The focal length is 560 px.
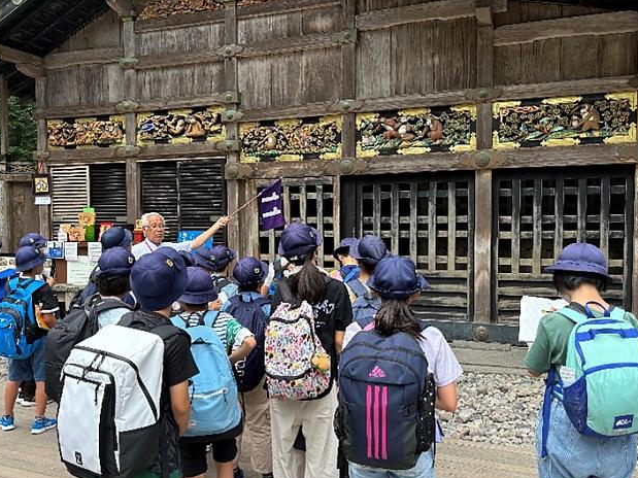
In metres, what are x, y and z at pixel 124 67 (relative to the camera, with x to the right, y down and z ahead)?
(-3.54, -3.11, 10.24)

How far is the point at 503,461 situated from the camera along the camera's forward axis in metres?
4.60

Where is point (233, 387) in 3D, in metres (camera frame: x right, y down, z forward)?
(-0.47, 0.83, 3.09)

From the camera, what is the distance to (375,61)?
8868 millimetres

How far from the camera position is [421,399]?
2490 millimetres

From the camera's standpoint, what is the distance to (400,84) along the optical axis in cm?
876

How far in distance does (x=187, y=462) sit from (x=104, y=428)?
0.91 metres

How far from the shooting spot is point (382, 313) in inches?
103

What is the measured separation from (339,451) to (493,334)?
5.29m

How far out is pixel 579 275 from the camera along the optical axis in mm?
2709

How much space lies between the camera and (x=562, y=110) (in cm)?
791

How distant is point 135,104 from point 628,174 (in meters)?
8.02

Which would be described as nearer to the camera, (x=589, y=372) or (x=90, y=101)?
(x=589, y=372)

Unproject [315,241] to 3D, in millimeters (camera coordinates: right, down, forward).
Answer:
(-21, 17, 3622)

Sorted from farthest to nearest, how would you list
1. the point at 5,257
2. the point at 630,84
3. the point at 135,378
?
the point at 5,257, the point at 630,84, the point at 135,378

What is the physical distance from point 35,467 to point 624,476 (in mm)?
4260

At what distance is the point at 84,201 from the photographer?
10564 millimetres

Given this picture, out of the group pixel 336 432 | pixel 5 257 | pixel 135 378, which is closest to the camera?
pixel 135 378

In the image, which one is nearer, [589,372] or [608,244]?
[589,372]

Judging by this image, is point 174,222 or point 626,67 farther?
point 174,222

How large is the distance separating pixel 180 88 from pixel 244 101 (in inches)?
51.2

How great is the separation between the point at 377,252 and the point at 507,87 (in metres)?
5.56

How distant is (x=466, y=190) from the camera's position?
8.60 meters
